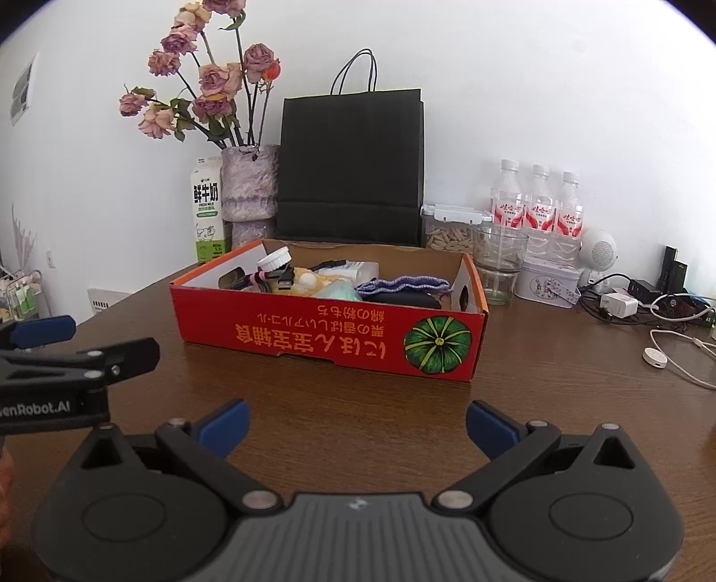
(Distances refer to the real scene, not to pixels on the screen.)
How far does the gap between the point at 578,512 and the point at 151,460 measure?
10.0cm

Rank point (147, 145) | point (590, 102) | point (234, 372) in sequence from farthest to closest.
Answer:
point (147, 145) → point (590, 102) → point (234, 372)

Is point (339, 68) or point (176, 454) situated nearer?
point (176, 454)

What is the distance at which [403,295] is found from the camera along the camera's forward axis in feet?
1.03

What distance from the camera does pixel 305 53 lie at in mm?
517

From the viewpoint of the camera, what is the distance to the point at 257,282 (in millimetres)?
364

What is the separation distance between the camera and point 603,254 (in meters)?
0.48

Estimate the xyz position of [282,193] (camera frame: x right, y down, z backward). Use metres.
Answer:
(-0.138, -0.231, -0.554)

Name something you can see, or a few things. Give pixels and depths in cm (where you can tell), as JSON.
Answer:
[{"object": "pale teal ball", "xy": [340, 291]}, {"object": "glass", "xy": [499, 264]}, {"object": "red cardboard box", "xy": [313, 331], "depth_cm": 30.2}, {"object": "purple knitted cloth", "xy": [403, 285], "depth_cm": 31.4}, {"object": "white jar lid", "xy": [275, 260], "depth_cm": 36.2}, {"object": "tin", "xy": [548, 282], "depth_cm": 46.7}]

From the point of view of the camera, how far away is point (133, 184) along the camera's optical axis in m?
0.76

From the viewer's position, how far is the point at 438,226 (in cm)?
51.0

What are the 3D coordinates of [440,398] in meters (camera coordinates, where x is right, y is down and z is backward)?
(0.069, 0.064, -0.273)

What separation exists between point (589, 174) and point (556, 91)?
0.17m

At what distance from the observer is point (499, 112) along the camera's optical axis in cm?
48.9

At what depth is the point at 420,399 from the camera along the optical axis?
27.3 centimetres

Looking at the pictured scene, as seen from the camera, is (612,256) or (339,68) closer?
(612,256)

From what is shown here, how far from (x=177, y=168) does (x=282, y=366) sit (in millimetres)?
712

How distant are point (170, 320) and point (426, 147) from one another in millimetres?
527
